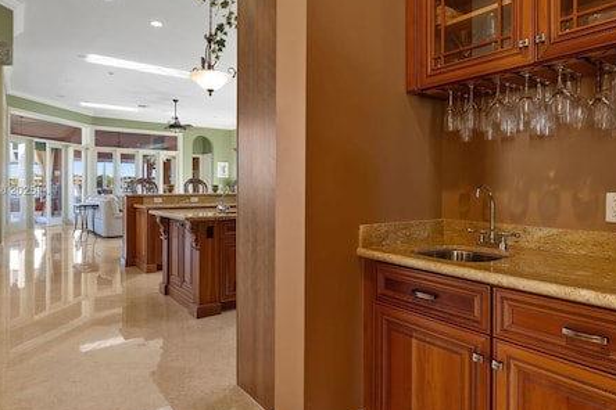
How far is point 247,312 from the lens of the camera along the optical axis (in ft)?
8.08

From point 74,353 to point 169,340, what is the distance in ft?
2.17

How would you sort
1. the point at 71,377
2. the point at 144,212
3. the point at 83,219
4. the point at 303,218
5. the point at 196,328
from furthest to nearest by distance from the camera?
1. the point at 83,219
2. the point at 144,212
3. the point at 196,328
4. the point at 71,377
5. the point at 303,218

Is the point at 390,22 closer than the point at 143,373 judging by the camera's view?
Yes

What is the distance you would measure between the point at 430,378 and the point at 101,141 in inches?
523

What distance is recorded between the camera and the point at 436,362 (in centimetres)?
164

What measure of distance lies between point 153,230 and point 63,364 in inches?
117

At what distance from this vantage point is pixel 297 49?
173 centimetres

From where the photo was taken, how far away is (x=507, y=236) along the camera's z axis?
2.10 metres

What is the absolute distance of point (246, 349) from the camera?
97.8 inches

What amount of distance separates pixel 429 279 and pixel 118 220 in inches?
352

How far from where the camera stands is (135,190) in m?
11.7

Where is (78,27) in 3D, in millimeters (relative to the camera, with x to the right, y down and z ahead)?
(-3223, -2504, 5652)

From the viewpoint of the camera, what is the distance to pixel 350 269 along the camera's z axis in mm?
1888

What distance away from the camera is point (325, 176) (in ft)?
5.82

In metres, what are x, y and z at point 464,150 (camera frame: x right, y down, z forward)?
(0.85, -0.30, 2.26)

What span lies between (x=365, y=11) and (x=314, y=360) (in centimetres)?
158

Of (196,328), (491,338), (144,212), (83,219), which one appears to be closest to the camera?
(491,338)

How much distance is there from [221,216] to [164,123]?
36.5 feet

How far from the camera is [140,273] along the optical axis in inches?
220

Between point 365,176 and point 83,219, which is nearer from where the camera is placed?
point 365,176

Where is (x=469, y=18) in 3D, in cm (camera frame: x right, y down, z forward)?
(75, -87, 191)
